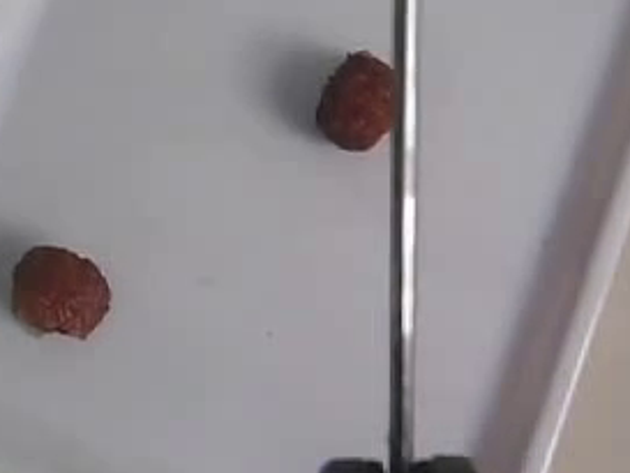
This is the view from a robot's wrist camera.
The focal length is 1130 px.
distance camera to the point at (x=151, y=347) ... 31.0 centimeters.
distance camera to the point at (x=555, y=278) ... 29.9 centimeters.
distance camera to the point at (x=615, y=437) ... 29.0 centimeters.
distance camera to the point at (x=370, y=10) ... 32.1 centimeters.
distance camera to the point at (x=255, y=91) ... 32.0 centimeters.
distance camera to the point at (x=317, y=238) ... 30.9 centimeters.
